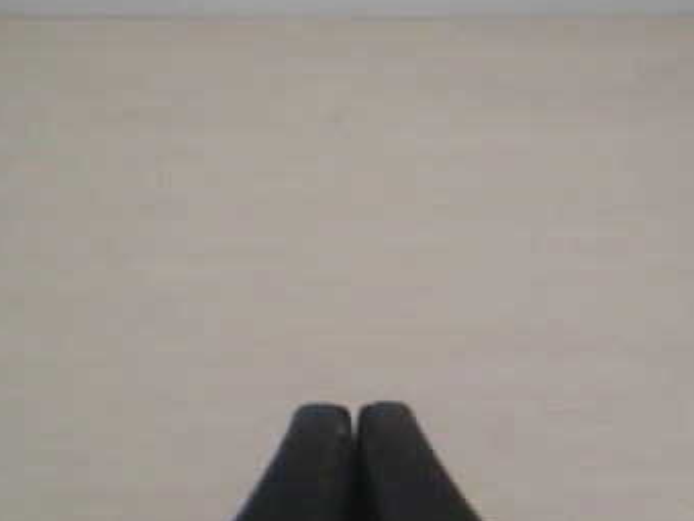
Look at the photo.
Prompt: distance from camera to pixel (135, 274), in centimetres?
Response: Roughly 43.7 cm

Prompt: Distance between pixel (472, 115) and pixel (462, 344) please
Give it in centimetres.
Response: Roughly 20.4 cm

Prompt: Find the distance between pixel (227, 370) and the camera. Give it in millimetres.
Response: Roughly 393 mm

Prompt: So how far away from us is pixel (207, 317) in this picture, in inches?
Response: Roughly 16.5 in

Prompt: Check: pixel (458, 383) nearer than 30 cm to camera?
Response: No

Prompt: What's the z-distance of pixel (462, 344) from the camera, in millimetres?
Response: Roughly 412 mm

